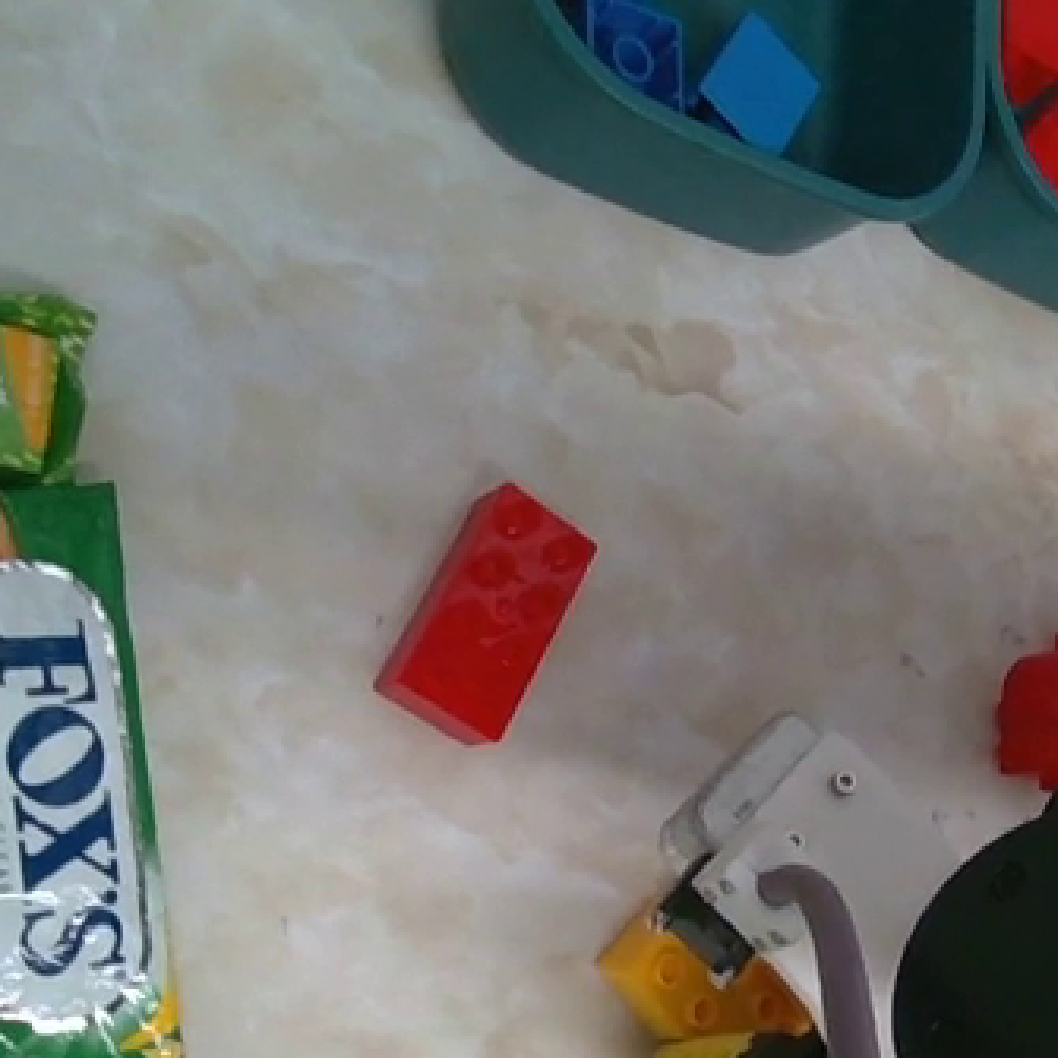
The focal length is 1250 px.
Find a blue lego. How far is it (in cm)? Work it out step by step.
Location: (762, 90)
Endpoints: (718, 55), (807, 115)
Size in pixels = √((807 - 718)² + (115 - 55)²) = 107 px
Physical size ≈ 3.3 cm
Depth = focal length × physical size / size in pixels = 1250 × 3.3 / 107 = 38.6 cm
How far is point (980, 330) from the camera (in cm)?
47.0
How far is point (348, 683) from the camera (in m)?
0.32
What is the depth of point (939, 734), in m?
0.44
